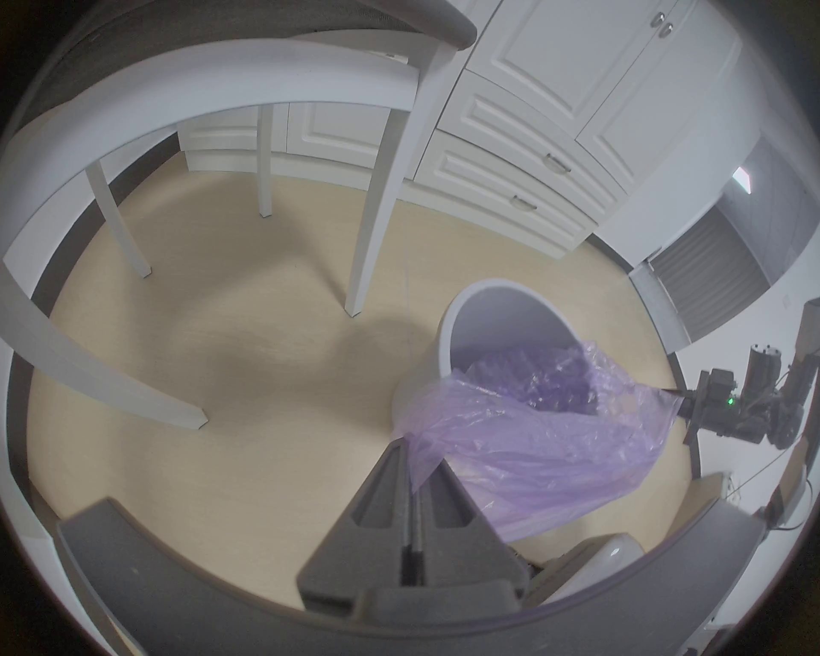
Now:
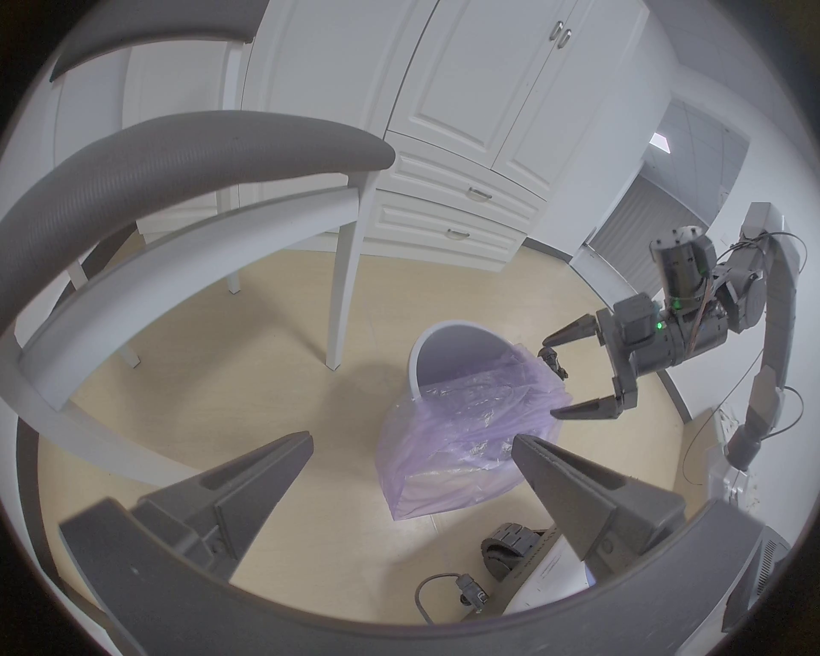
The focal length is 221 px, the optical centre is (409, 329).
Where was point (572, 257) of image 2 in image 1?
[633, 269]
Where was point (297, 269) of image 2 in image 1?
[339, 204]
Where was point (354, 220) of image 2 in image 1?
[407, 109]
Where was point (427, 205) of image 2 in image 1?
[496, 162]
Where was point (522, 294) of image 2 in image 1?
[577, 290]
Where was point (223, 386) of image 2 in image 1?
[227, 309]
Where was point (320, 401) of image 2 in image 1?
[327, 347]
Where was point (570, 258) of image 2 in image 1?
[631, 269]
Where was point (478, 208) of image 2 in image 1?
[553, 179]
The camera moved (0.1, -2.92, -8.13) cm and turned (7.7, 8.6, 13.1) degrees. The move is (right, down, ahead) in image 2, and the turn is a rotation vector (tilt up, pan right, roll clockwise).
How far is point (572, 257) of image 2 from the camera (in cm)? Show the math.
Same point in image 1: (633, 269)
Lens distortion: too large to triangulate
Depth ≈ 213.5 cm
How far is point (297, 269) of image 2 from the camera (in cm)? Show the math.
Same point in image 1: (339, 204)
Lens distortion: too large to triangulate
Depth ≈ 66.5 cm
